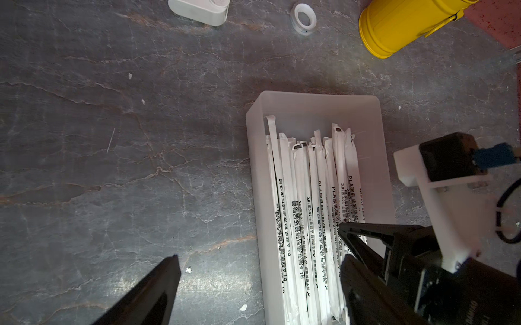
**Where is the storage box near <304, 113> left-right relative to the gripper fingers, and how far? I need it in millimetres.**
Right 63 mm

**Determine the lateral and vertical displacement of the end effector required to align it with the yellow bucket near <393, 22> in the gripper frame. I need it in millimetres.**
Right 209 mm, then up 141 mm

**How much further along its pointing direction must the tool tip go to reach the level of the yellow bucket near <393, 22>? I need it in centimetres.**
27.9 cm

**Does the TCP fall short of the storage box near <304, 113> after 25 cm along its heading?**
No

